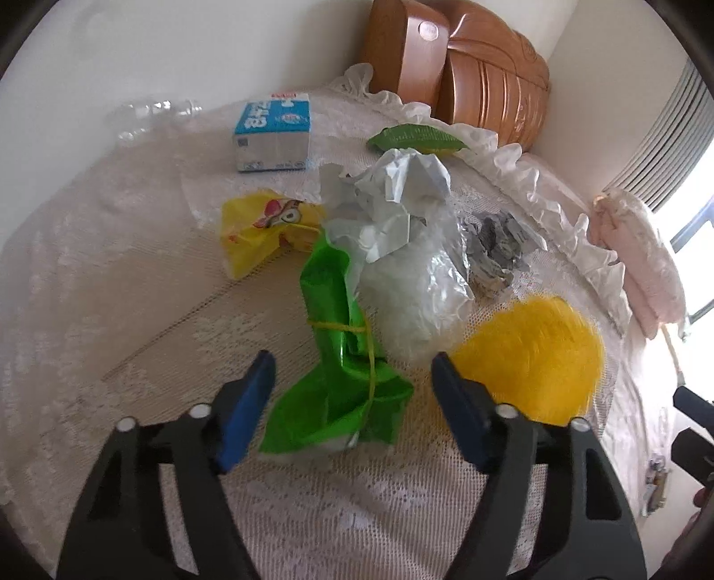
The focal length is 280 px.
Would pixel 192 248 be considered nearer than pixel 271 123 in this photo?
Yes

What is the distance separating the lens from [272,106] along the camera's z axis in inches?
8.15

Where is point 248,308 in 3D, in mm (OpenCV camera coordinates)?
(-59, 10, 150)

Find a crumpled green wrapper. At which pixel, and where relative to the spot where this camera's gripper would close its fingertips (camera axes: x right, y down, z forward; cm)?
(344, 357), offset (-0.3, -1.0, -3.0)

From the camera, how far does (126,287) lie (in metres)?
0.138

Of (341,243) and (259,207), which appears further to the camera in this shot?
(259,207)

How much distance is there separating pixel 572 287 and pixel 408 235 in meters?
0.215

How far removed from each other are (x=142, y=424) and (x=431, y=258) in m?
0.177

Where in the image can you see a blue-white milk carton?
(272, 134)

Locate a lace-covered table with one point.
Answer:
(134, 277)

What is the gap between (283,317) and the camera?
151mm

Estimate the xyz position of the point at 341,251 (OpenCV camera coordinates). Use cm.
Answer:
(-0.4, -1.5, 10.7)

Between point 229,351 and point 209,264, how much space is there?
0.199 feet

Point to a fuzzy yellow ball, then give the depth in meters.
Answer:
(531, 357), 0.101 meters

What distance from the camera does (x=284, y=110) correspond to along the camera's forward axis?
204 millimetres

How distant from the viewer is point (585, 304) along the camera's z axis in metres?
0.208

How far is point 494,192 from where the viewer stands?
0.260 m

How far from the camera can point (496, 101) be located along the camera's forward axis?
1.748ft

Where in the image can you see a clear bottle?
[152,116]

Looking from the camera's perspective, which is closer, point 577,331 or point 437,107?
point 577,331

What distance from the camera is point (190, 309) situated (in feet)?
0.466

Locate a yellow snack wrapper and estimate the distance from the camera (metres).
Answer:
(263, 228), 0.141 metres

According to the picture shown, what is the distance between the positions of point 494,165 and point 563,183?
4.823ft
